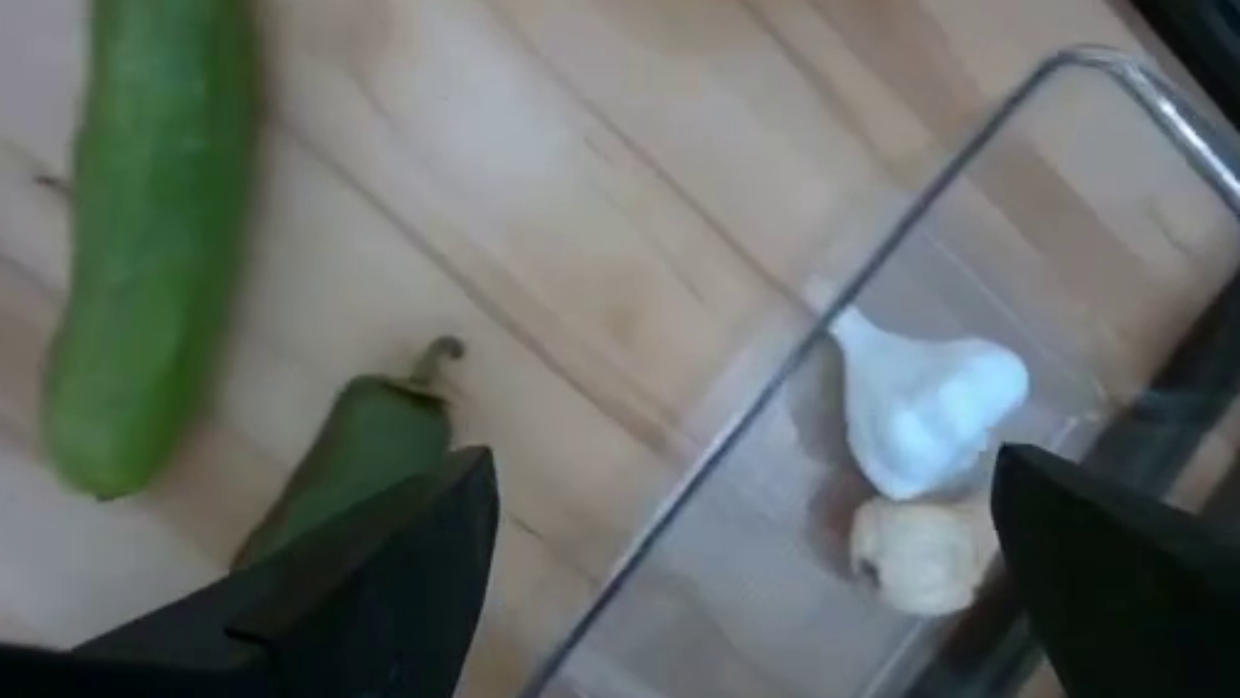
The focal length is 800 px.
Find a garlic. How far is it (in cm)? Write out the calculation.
Pixel: (935, 393)
Opposite edges: (895, 499), (933, 344)
Span in pixels = √((933 − 895)² + (499 − 344)²) = 160 px
True span ≈ 5.0 cm
Distance from the camera = focal length × true span / span in pixels = 800 × 5.0 / 160 = 25.0 cm
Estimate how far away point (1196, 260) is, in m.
0.314
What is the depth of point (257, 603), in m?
0.064
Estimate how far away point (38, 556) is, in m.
0.227
